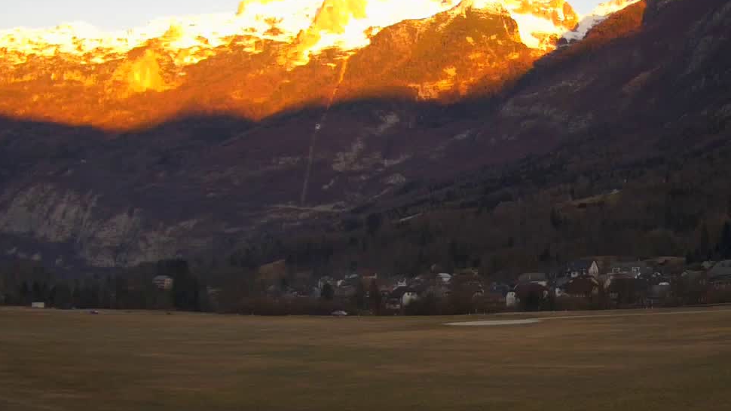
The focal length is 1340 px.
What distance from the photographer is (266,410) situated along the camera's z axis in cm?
7272

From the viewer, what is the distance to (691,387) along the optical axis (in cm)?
7911

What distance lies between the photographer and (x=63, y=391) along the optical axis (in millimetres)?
76668

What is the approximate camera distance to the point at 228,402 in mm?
75540

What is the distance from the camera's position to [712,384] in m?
80.1

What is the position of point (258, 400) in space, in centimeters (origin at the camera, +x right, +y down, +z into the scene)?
(-606, 1103, 7707)

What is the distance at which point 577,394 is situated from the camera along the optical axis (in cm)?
7927

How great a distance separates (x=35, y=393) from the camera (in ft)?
244

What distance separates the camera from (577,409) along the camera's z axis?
72658 millimetres

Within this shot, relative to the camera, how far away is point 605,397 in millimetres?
77100

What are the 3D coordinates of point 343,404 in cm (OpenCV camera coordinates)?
(-123, 1114, 7624)

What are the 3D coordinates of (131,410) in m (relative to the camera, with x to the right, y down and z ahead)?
(-11.93, 10.44, 69.70)
